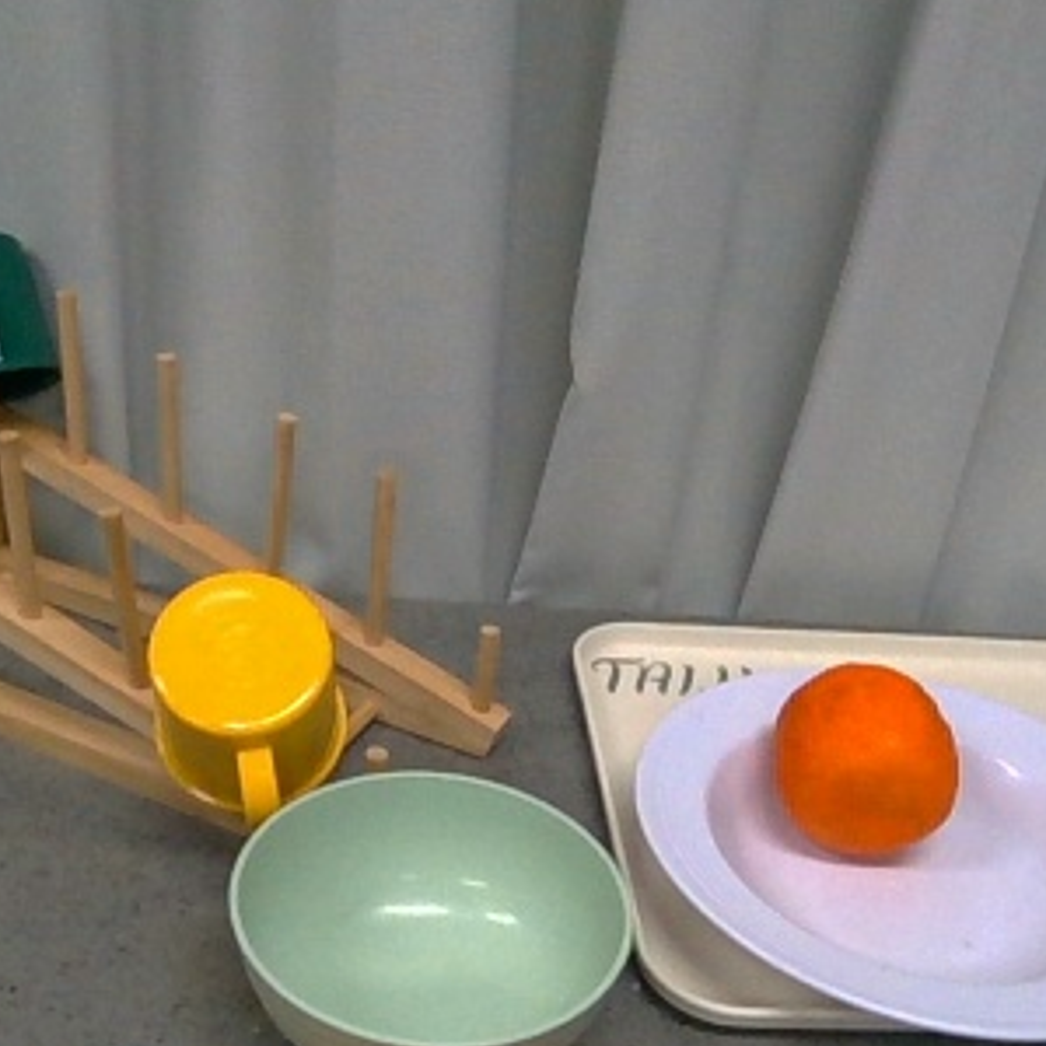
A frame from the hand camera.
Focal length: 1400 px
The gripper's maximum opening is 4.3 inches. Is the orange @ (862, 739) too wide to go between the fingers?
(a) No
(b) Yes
a
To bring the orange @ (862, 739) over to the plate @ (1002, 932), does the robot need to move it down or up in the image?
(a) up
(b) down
b
